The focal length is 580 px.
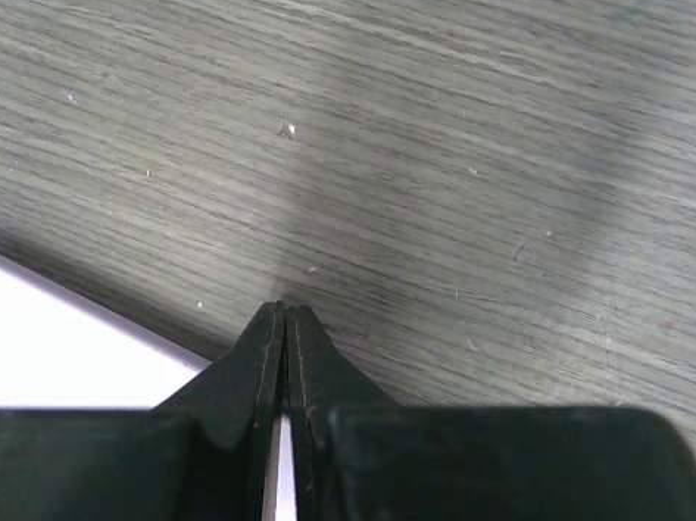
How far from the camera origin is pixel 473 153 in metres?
0.137

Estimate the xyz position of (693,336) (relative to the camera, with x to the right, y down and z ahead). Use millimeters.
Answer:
(79, 17, 139)

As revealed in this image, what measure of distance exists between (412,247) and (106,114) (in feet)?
0.285

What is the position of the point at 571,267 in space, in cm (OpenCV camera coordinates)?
(5.2, 0.1, 14.0)

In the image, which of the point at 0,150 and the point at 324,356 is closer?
the point at 324,356

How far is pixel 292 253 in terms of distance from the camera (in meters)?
0.148

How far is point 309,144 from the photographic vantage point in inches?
5.57

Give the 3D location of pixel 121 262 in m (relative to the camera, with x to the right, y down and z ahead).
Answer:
(-0.063, 0.001, 0.155)

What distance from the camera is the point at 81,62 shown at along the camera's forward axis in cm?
14.5

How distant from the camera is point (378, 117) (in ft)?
0.453

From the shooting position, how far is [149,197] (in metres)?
0.150

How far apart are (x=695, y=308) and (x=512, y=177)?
50 mm

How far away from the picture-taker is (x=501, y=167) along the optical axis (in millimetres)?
137

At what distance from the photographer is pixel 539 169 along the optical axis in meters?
0.136

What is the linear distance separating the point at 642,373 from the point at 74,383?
0.490 feet

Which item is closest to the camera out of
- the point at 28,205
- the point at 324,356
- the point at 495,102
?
the point at 324,356

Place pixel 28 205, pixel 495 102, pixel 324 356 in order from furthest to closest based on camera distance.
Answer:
pixel 28 205
pixel 495 102
pixel 324 356

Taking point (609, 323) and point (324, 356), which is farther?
point (609, 323)

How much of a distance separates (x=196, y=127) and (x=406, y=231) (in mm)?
59

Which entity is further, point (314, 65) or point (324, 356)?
point (314, 65)

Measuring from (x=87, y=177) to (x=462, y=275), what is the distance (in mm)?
102

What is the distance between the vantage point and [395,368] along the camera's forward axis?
15.1cm

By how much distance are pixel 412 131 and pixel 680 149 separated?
0.058 metres
